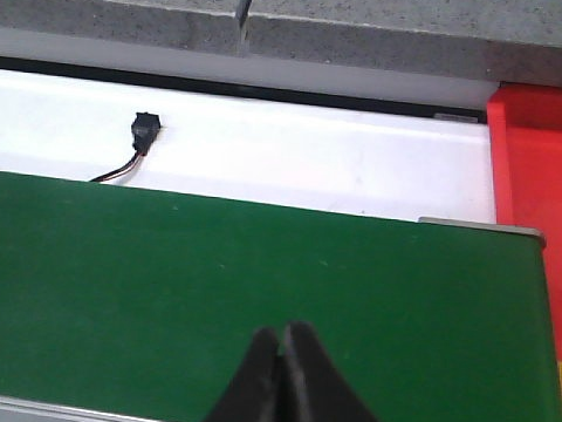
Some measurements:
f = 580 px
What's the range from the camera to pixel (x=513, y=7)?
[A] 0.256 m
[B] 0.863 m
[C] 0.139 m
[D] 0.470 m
D
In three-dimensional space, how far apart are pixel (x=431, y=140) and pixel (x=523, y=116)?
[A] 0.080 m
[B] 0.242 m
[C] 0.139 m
A
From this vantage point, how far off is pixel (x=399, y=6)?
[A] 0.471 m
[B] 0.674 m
A
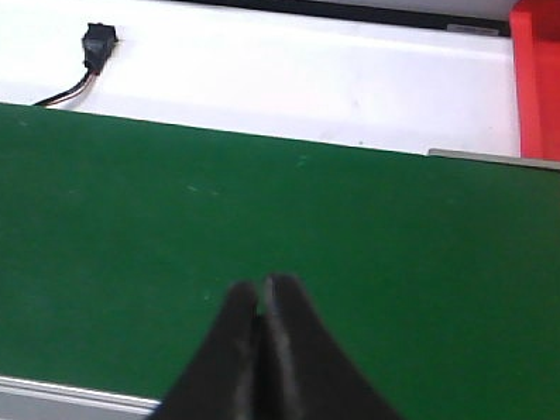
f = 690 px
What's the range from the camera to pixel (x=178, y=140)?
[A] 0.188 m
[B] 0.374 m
B
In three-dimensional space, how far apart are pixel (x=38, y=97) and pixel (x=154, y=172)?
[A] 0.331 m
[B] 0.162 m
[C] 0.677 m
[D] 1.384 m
B
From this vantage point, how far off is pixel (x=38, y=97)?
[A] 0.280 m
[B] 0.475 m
B
